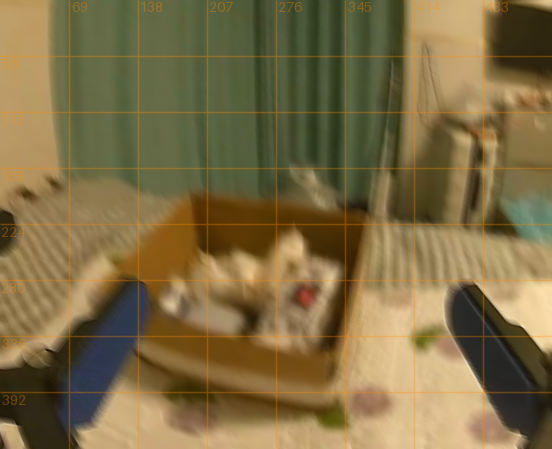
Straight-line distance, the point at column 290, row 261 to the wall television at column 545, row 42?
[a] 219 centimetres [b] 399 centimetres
a
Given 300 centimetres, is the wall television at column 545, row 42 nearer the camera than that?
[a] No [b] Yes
b
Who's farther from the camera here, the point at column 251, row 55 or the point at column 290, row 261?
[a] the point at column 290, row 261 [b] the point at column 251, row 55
b
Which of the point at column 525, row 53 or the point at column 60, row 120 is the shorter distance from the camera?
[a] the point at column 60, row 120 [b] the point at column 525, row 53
a
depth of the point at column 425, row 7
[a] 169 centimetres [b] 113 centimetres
a
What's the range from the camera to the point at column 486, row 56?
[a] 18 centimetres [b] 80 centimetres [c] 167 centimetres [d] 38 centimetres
c
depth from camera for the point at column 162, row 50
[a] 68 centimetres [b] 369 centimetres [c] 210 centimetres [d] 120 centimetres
d
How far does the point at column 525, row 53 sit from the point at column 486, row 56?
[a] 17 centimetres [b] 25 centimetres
b
